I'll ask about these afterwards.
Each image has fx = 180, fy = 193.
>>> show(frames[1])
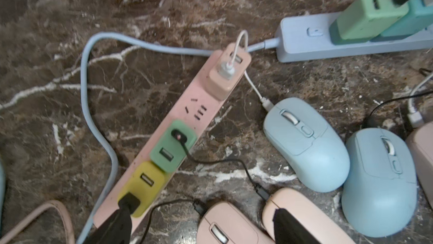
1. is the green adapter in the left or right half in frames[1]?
Right.
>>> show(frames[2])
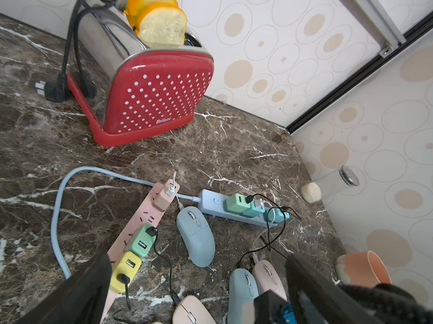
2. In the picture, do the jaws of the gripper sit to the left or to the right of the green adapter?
Right.
